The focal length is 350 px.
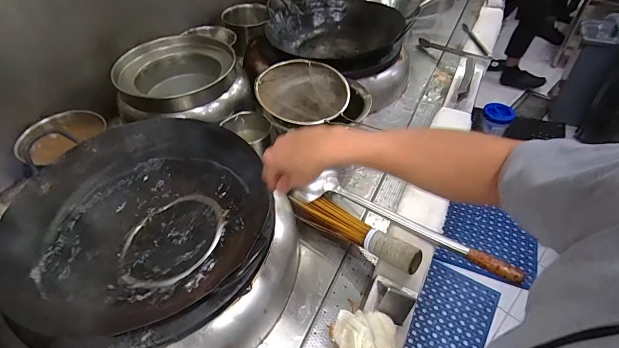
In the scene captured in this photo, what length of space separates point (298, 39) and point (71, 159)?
31.50 inches

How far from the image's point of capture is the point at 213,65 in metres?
1.01

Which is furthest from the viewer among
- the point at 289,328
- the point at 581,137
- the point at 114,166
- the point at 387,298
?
the point at 581,137

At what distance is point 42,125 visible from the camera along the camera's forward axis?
840 millimetres

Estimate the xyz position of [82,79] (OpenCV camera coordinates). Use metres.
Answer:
(-0.671, -0.278, 1.030)

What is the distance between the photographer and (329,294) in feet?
2.21

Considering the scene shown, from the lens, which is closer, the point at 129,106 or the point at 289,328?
the point at 289,328

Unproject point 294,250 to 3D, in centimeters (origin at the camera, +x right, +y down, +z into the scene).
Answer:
(-3.2, 16.2, 74.0)

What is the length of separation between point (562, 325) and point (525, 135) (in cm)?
228.3

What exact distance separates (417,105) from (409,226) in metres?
0.51

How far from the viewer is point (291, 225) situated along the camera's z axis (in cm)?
74.5

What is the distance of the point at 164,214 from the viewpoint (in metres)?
0.68

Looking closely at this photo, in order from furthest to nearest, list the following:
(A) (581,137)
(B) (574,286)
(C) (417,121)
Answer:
(A) (581,137) → (C) (417,121) → (B) (574,286)

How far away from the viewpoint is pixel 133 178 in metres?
0.74

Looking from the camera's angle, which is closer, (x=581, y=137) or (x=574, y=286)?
(x=574, y=286)

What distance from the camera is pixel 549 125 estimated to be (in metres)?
2.19

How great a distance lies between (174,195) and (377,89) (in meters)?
0.67

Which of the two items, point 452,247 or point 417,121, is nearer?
point 452,247

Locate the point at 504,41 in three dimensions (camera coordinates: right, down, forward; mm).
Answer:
(1351, -915, 2418)

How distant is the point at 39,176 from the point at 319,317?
580 millimetres

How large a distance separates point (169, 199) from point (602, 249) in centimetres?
69.2

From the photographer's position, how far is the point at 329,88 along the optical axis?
3.017 ft

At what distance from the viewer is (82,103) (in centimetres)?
104.0
